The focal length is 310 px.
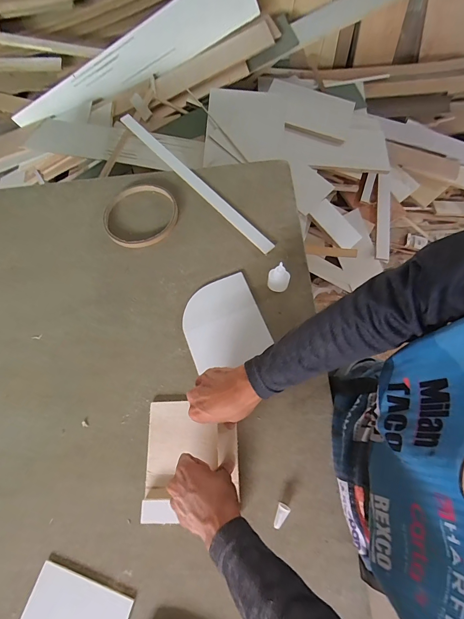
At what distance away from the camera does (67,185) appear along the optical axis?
74.1 cm

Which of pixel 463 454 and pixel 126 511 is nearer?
pixel 463 454

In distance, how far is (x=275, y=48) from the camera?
137.1cm

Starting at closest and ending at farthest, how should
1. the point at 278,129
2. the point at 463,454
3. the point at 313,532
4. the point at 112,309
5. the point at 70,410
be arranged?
the point at 463,454
the point at 313,532
the point at 70,410
the point at 112,309
the point at 278,129

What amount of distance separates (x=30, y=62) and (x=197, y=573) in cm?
219.4

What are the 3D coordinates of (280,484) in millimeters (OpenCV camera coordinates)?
(77, 280, 502)

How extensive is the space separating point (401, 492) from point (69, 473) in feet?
1.63

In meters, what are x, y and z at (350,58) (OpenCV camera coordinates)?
(0.638, -1.348, 1.683)

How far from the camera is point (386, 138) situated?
1.39m

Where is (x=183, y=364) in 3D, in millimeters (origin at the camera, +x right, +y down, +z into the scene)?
(-90, 102, 579)

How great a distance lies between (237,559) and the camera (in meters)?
0.33

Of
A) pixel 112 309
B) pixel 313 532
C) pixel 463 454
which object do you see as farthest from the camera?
pixel 112 309

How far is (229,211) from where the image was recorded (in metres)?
0.69

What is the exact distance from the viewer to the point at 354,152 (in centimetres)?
135.2

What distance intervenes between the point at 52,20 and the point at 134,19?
16.61 inches

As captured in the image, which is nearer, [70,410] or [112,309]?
[70,410]

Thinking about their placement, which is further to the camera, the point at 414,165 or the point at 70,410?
the point at 414,165

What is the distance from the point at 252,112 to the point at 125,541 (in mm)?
1466

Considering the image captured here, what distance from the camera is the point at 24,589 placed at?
1.541 ft

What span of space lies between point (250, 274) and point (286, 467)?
14.02 inches

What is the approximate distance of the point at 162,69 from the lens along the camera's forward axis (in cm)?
168.8

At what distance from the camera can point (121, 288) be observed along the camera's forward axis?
0.64 meters

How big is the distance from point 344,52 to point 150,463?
204.5 cm
